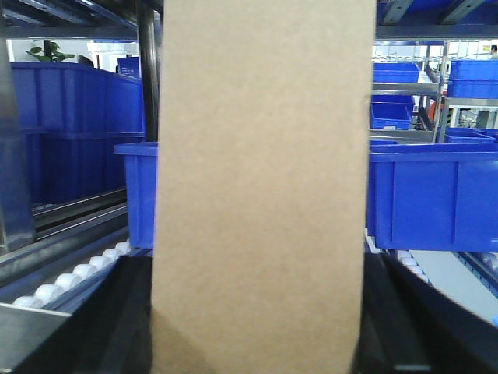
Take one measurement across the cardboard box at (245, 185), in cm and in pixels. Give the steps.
True span ≈ 4.7 cm
Edge pixels: (158, 182), (366, 191)
Span in pixels = √((366 − 158)² + (191 − 182)²) = 208 px
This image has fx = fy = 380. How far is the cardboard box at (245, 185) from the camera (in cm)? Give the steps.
Distance from the camera = focal length × true span ÷ span in pixels = 380 × 4.7 ÷ 208 = 8.6 cm
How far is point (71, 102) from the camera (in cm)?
86.6
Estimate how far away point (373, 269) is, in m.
0.10
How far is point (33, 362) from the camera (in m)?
0.06
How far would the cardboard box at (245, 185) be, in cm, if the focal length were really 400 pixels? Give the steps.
Distance from the camera = focal length × true span ÷ span in pixels = 400 × 4.7 ÷ 208 = 9.0 cm
